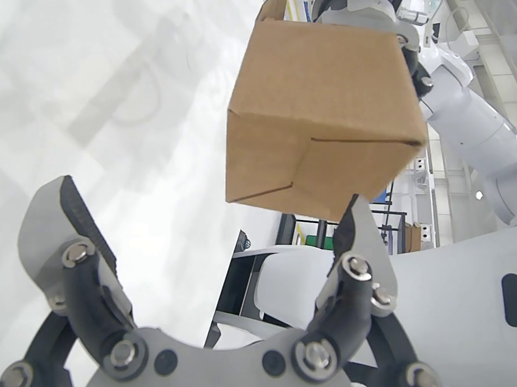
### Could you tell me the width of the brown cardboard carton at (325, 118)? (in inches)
Width-wise, the brown cardboard carton at (325, 118) comes in at 3.1 inches.

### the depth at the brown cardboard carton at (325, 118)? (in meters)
In camera coordinates, the brown cardboard carton at (325, 118) has a depth of 0.098 meters.

